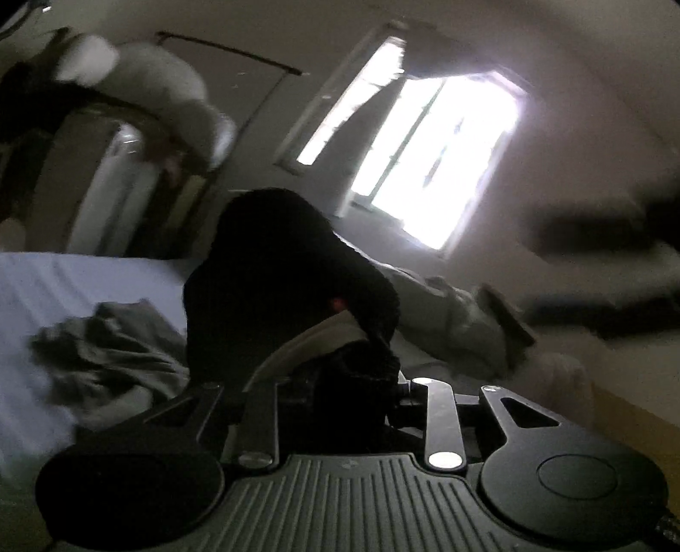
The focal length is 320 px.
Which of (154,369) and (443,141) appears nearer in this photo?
(154,369)

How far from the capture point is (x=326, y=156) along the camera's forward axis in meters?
1.299

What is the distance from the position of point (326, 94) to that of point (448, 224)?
907 millimetres

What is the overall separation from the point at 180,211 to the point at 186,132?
38.6cm

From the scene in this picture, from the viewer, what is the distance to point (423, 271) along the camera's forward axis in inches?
54.99

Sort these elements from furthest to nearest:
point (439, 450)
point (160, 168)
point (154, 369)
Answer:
point (160, 168) > point (154, 369) > point (439, 450)

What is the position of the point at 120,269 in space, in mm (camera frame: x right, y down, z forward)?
(-457, -19, 551)

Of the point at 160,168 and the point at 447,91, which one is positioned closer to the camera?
the point at 160,168

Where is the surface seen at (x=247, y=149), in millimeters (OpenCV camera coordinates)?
(-435, -595, 1375)

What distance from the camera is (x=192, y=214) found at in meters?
1.239

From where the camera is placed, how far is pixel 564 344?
4.438 ft

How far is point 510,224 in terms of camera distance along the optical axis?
54.05 inches

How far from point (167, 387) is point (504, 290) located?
1458 mm

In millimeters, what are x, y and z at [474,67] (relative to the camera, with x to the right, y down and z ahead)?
(711, -1136, 1338)

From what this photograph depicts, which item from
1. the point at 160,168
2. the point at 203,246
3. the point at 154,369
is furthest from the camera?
the point at 203,246

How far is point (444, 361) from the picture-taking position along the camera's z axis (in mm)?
785

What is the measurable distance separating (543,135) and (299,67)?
1339mm

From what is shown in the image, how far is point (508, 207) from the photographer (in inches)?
54.04

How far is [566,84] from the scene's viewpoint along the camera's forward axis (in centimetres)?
129.8

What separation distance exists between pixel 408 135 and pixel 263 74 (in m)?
0.771

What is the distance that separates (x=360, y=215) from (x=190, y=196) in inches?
28.97

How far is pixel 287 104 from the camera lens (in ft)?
4.561
